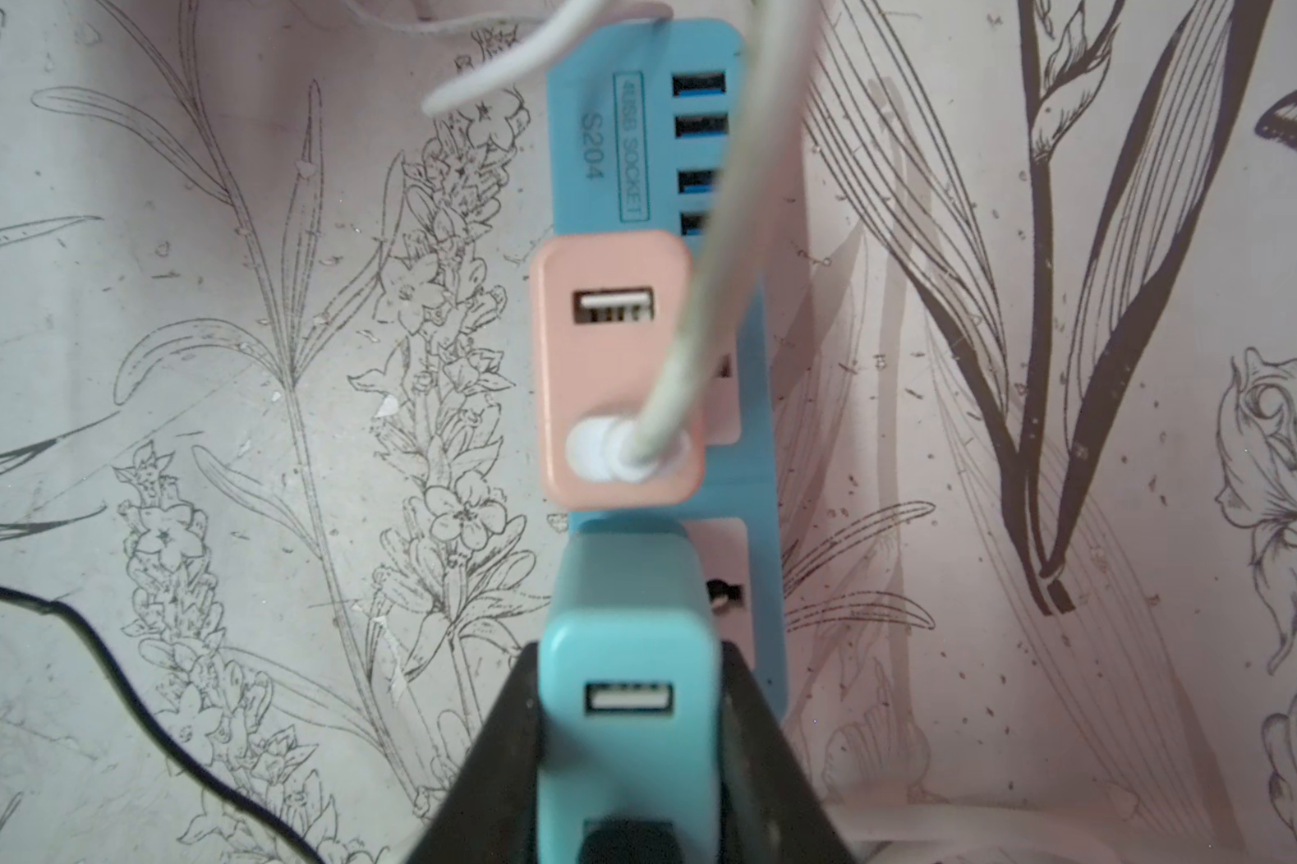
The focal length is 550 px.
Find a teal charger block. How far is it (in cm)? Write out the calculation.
Location: (627, 763)
Endpoints: (538, 688), (720, 689)
Apparent span = √((720 − 538)² + (689 − 688)²) = 182 px
Physical span ≈ 2.5 cm
Depth = focal length × physical span / apparent span = 550 × 2.5 / 182 = 7.6 cm
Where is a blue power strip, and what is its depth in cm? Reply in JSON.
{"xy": [644, 89], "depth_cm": 12.3}
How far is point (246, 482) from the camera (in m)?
0.159
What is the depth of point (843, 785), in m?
0.156
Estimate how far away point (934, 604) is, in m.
0.158
